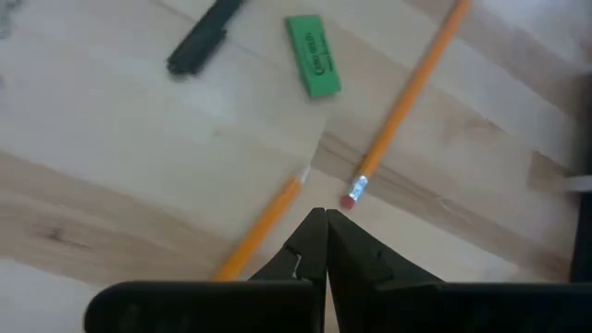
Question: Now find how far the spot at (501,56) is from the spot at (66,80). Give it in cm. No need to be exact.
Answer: About 27 centimeters.

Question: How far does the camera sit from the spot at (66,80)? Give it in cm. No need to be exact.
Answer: About 13 centimeters.

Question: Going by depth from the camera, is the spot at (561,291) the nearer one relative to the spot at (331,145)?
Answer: Yes.

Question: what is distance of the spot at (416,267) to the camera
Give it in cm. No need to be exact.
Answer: About 6 centimeters.

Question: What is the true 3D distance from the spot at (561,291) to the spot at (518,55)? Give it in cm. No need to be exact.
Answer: About 26 centimeters.

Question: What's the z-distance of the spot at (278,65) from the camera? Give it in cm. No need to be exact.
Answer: About 17 centimeters.

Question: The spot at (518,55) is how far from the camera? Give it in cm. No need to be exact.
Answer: About 23 centimeters.

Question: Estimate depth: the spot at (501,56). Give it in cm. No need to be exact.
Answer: About 22 centimeters.

